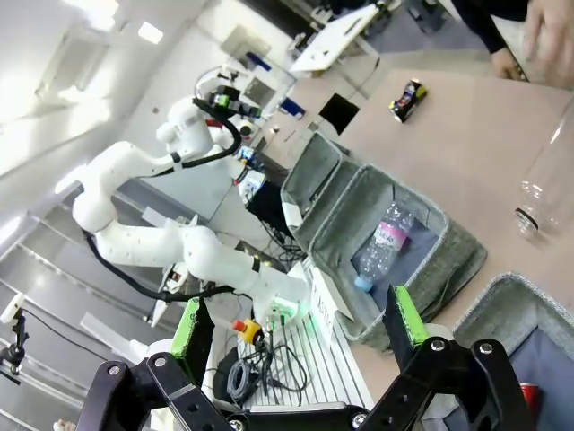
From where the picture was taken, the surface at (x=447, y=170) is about 60.6 centimeters away.
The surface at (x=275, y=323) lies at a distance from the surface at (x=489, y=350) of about 98.7 centimeters.
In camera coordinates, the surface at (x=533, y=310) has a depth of 26.8 centimeters.
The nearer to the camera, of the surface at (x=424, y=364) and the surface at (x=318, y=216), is the surface at (x=424, y=364).
